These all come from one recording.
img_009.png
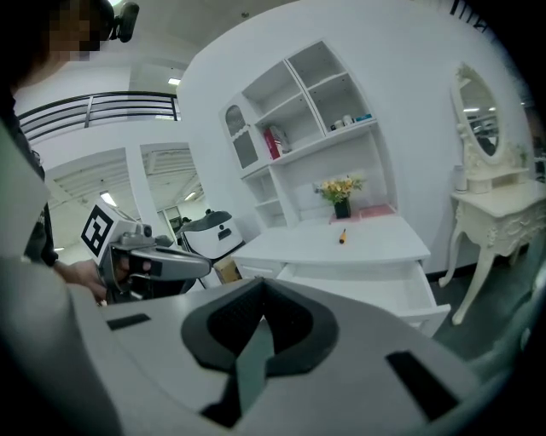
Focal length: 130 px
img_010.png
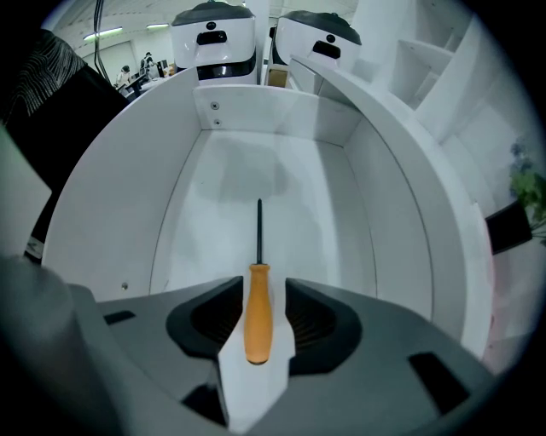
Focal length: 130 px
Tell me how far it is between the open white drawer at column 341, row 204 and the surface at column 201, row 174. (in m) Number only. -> 0.208
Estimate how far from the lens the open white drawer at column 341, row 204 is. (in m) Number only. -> 0.171
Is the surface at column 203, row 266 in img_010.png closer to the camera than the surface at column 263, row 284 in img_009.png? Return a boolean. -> False
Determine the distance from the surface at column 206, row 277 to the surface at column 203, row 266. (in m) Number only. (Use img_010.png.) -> 0.012
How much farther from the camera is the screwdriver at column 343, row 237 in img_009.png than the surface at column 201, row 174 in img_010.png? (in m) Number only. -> 0.384
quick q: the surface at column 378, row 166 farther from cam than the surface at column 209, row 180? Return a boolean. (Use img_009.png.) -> False
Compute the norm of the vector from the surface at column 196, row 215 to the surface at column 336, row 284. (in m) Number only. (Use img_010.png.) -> 0.190
